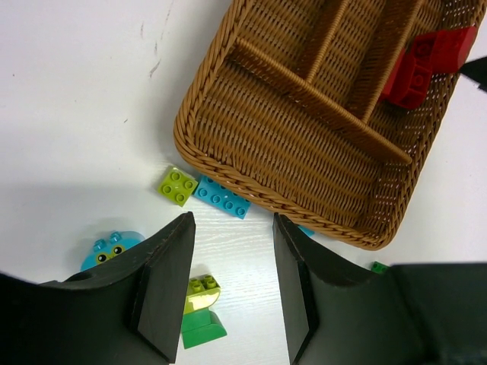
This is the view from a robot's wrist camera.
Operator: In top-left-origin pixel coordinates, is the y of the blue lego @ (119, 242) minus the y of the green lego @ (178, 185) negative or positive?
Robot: positive
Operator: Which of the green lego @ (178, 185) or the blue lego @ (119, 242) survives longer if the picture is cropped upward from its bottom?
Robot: the green lego
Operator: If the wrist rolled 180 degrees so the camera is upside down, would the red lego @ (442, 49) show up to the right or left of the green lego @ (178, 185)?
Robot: left
